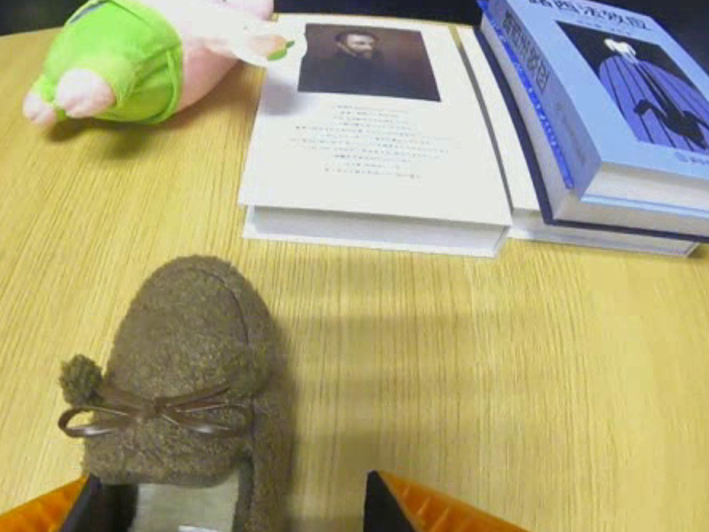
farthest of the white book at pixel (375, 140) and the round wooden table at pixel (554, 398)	the white book
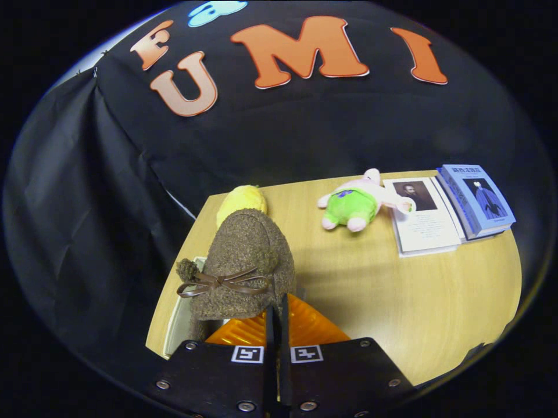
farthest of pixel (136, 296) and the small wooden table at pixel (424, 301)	pixel (136, 296)
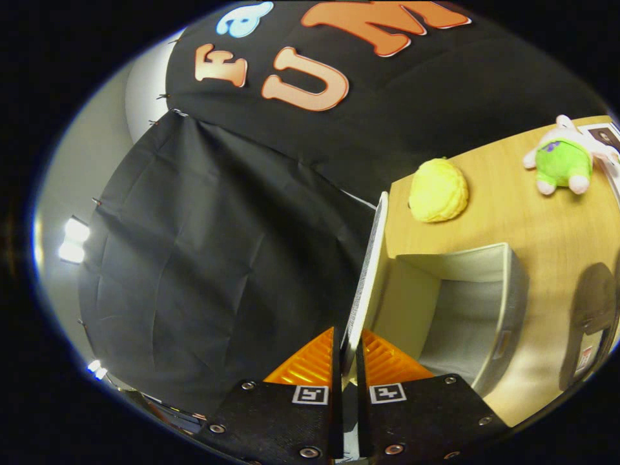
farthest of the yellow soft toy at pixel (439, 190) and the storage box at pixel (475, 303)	the yellow soft toy
